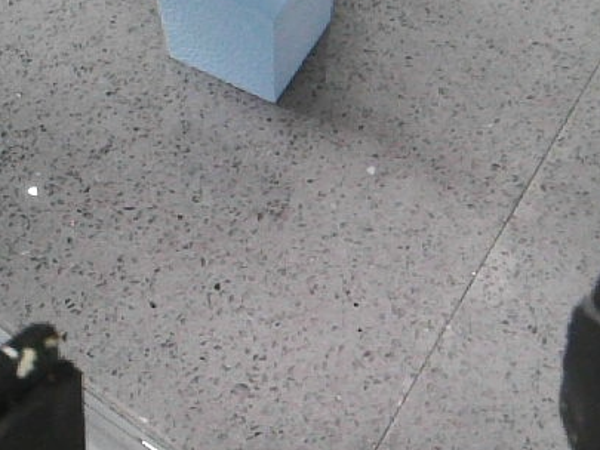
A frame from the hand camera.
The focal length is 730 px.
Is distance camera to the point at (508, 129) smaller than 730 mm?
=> Yes
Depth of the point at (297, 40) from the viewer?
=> 328 mm
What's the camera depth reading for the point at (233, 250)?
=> 307 mm
